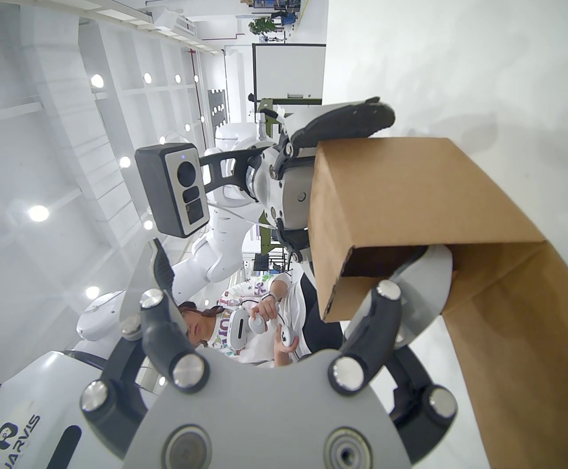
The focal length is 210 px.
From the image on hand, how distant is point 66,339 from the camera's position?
3.437 meters

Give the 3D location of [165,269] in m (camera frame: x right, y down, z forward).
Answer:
(-0.054, 0.022, 0.101)

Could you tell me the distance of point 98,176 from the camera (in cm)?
407.8

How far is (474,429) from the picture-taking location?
3.81 inches

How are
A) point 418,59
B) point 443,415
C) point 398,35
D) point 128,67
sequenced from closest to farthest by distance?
point 443,415
point 418,59
point 398,35
point 128,67

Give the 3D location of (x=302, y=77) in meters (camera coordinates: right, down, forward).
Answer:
(0.169, -0.939, 1.325)

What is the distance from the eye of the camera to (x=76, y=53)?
10.889ft

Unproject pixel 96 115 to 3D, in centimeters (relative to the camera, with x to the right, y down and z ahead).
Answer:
(-350.8, -211.4, 389.3)

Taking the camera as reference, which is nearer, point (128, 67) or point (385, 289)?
point (385, 289)

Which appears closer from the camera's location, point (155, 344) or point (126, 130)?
point (155, 344)

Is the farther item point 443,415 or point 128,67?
point 128,67

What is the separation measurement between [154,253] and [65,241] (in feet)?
17.059

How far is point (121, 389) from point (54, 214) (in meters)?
5.125

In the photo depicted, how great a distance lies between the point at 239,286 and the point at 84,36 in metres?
5.757

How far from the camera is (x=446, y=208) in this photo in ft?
0.263

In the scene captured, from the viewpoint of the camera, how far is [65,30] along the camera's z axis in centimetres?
306.4

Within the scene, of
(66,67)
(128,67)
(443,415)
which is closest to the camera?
(443,415)

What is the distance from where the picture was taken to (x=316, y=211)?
5.16 inches

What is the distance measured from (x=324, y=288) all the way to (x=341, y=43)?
0.363 meters

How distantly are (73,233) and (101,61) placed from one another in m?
3.379

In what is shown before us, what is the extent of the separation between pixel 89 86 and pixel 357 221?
222.85 inches

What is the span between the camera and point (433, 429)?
0.171 feet

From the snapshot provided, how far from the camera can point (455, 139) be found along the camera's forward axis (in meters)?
0.115
